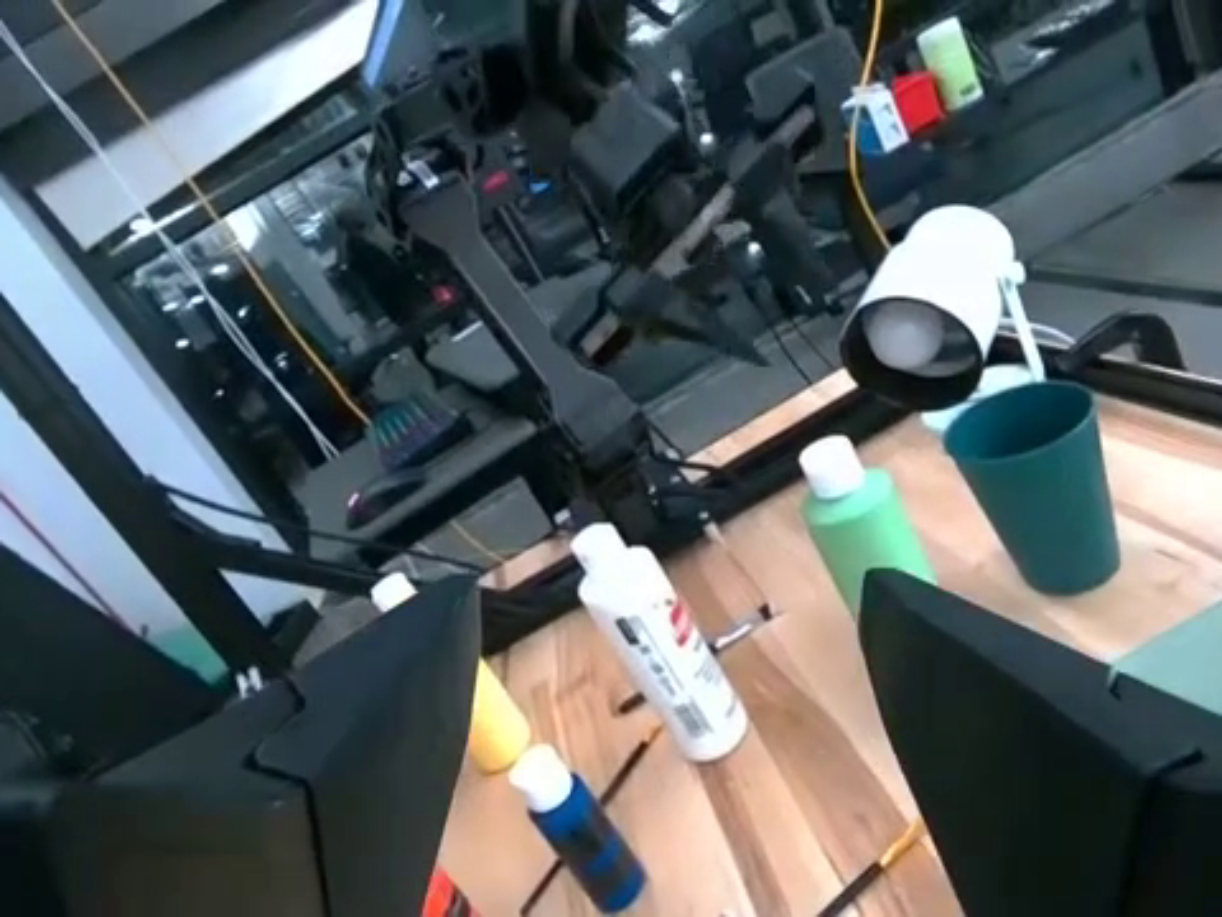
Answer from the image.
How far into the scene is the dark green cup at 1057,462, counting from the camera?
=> 432 millimetres.
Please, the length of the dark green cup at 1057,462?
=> 124 millimetres.
